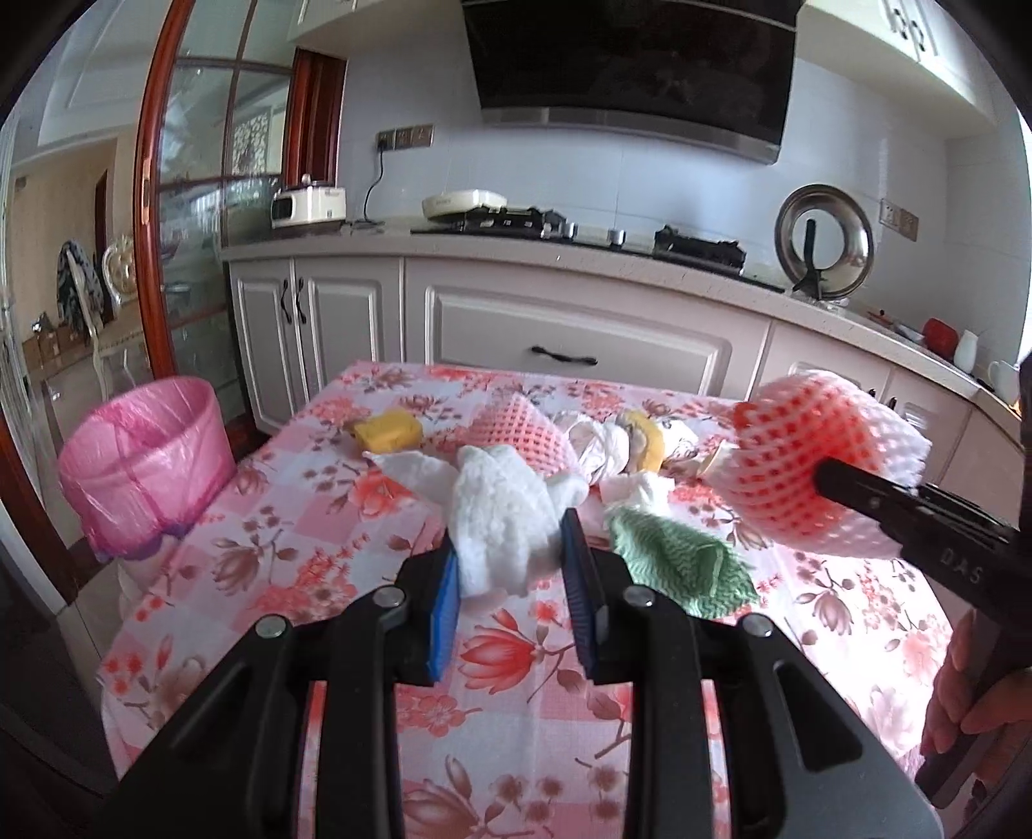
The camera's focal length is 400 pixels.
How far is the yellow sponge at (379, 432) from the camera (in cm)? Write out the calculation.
Physical size ≈ 7.6 cm
Edge pixels: (352, 437), (422, 425)
Size in the image = √((422 − 352)² + (437 − 425)²) = 71 px
Distance = focal length × physical size ÷ size in the image = 400 × 7.6 ÷ 71 = 42.8 cm
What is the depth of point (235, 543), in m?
0.276
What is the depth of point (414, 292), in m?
0.797
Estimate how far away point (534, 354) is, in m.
0.770
